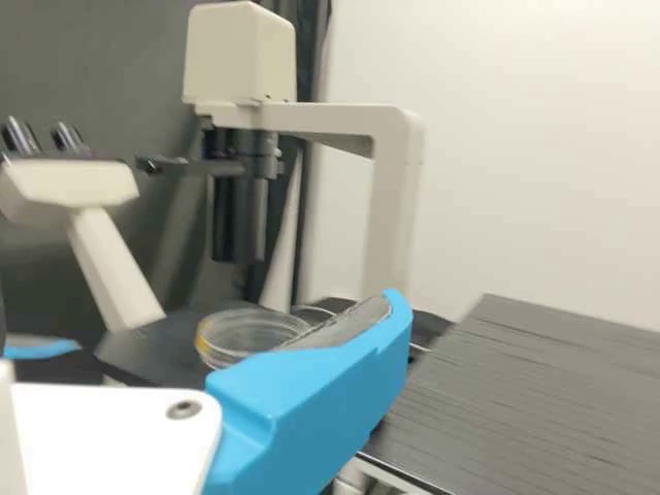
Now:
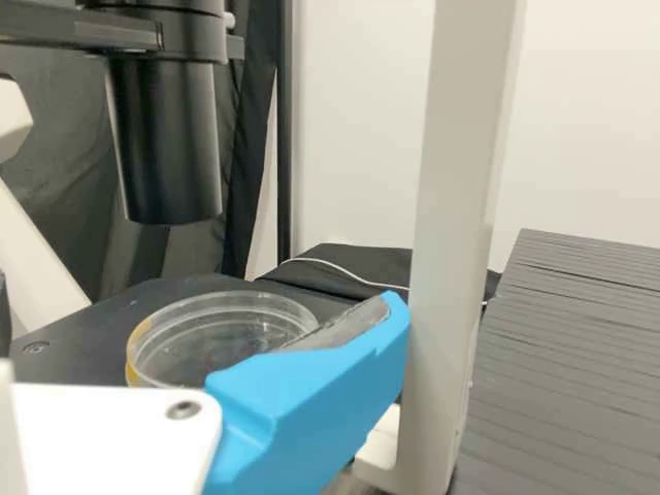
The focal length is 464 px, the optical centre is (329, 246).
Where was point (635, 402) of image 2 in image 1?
[514, 402]
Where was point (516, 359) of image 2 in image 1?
[444, 372]
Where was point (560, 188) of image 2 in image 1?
[533, 263]
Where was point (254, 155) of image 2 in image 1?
[275, 215]
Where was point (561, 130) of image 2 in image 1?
[534, 215]
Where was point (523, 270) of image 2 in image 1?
[474, 321]
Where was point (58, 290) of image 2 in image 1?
[143, 297]
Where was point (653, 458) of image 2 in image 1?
[509, 428]
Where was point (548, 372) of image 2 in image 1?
[462, 381]
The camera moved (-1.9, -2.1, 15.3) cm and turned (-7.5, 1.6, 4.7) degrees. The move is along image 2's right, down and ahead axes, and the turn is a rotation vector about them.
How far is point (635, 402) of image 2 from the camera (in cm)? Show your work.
Match in image 1: (514, 402)
Lens distortion: small
Without the rotation = (514, 402) rotated by (7.5, -1.6, -4.7) degrees = (503, 321)
Shift in x = 503 - 635 = -132 px
Pixels from centre = 503 - 329 = 174 px
Depth = (focal length * move right - pixels from centre * move ahead) / shift = (464 * (-1.9) - 174 * 15.3) / (-132) = (-881.6 - 2662.2) / (-132) = -3543.8 / (-132) = 26.8 cm
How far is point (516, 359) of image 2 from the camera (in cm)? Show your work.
Match in image 1: (444, 372)
Lens distortion: small
Without the rotation = (444, 372) rotated by (7.5, -1.6, -4.7) degrees = (435, 299)
Shift in x = 435 - 516 = -81 px
Pixels from centre = 435 - 329 = 106 px
Depth = (focal length * move right - pixels from centre * move ahead) / shift = (464 * (-1.9) - 106 * 15.3) / (-81) = (-881.6 - 1621.8) / (-81) = -2503.4 / (-81) = 30.9 cm
